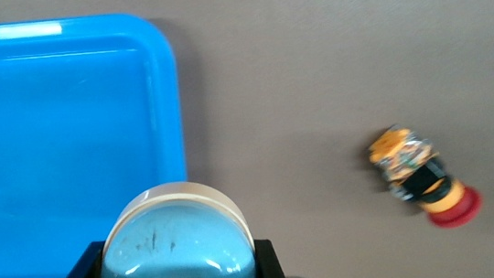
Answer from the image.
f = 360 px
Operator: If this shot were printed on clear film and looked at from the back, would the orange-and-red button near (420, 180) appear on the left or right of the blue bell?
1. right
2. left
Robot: 2
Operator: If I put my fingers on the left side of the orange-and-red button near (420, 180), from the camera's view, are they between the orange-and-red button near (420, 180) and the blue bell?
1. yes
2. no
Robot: 1
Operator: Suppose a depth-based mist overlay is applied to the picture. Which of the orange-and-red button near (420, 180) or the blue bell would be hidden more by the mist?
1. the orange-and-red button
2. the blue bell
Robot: 1
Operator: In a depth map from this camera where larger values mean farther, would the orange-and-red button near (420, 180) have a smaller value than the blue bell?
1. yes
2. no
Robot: 2
